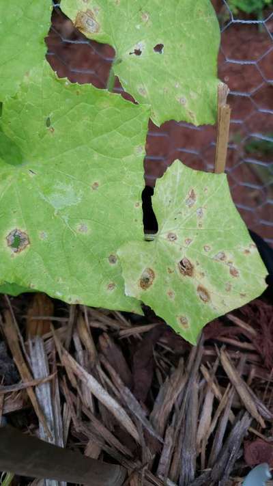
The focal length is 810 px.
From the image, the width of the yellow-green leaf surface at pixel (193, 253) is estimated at 89mm.
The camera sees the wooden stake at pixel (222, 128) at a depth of 543mm.
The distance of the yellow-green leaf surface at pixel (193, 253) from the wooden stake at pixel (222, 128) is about 89mm.
